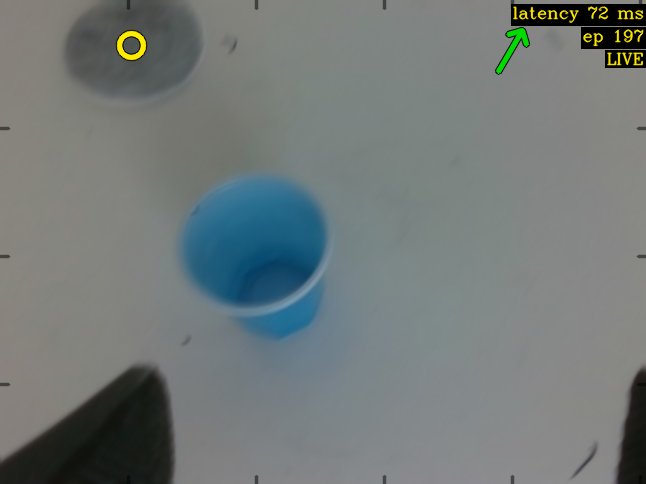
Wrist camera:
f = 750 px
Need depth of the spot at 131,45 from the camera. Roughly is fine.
47 centimeters
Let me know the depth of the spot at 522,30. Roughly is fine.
47 centimeters
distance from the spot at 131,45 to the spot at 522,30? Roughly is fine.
25 centimeters
